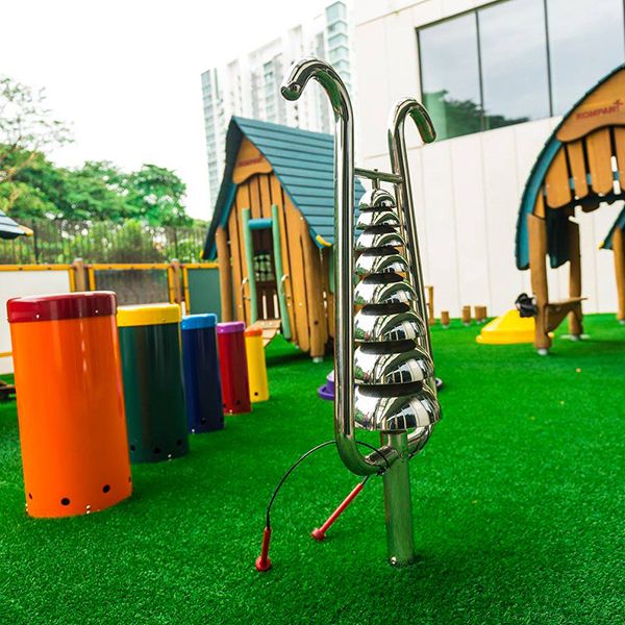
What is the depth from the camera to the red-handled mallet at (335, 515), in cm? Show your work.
Edges: (366, 482), (312, 538)
Actual span across the view ≈ 26.7 cm
Span in the image = √((366 − 312)² + (538 − 482)²) = 78 px
Focal length ≈ 610 px
Depth = focal length × actual span ÷ span in the image = 610 × 26.7 ÷ 78 = 208.8 cm
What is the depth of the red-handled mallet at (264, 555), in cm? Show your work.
Edges: (265, 526), (264, 572)
Actual span across the view ≈ 14.1 cm
Span in the image = √((265 − 264)² + (572 − 526)²) = 46 px
Depth = focal length × actual span ÷ span in the image = 610 × 14.1 ÷ 46 = 187.0 cm
